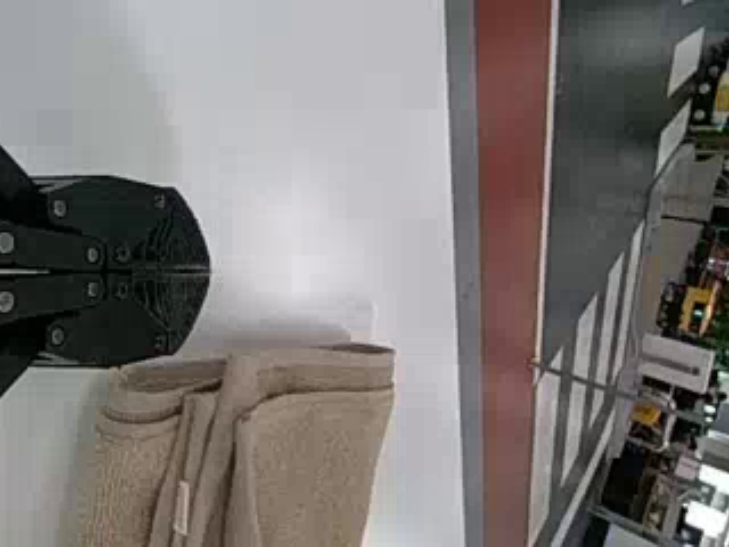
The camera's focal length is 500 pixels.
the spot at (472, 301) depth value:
8.2 feet.
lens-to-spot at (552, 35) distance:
8.4 feet.
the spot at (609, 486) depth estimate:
25.3 feet.
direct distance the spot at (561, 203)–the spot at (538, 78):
3.2 feet.
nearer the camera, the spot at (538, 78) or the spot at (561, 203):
The spot at (538, 78).
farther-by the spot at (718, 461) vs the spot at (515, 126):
17.0 feet.
